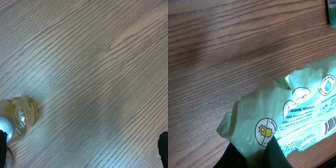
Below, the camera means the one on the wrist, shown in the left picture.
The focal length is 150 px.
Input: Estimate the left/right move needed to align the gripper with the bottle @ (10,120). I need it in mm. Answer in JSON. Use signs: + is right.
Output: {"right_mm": -84}
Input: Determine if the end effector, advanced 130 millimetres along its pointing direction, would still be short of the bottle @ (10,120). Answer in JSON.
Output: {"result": false}
